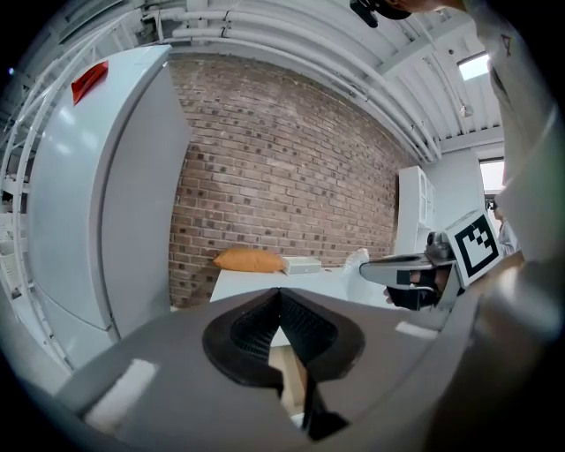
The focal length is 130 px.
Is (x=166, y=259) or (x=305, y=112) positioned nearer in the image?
(x=166, y=259)

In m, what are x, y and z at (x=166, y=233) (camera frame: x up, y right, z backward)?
(-0.045, -0.633, -0.602)

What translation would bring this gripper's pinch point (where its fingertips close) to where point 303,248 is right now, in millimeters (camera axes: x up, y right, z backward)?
(-122, 158, -875)

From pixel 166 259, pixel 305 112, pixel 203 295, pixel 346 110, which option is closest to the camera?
pixel 166 259

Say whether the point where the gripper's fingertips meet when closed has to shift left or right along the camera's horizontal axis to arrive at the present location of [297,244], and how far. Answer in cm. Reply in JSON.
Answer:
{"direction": "right", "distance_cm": 11.5}

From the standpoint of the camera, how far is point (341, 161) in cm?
107.5

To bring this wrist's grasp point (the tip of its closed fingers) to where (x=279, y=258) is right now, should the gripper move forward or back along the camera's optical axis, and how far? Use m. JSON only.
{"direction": "forward", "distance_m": 0.648}

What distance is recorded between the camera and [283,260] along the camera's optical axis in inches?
32.60

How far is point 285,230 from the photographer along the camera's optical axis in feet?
3.057

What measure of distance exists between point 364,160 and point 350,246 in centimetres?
91.0

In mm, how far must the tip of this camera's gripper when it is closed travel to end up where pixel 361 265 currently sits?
137

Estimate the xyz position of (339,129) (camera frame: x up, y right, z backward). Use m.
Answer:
(0.931, 0.563, -1.067)

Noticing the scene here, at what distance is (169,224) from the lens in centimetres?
62.2

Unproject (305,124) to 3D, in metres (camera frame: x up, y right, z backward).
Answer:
(0.848, 0.206, -0.948)

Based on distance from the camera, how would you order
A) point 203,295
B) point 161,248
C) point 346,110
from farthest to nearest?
point 346,110
point 203,295
point 161,248

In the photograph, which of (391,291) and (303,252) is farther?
(303,252)

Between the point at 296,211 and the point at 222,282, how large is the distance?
0.660 m

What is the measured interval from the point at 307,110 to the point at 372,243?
1457 mm

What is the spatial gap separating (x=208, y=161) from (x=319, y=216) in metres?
0.875

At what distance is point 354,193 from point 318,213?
0.462m

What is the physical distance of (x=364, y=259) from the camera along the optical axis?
0.617 ft

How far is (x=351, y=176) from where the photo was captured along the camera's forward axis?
1121 millimetres

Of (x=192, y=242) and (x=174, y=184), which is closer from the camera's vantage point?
(x=174, y=184)

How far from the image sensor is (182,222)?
28.06 inches

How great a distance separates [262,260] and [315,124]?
1.180 m

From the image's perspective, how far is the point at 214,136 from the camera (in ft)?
2.421

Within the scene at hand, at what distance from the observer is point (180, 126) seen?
1.545 ft
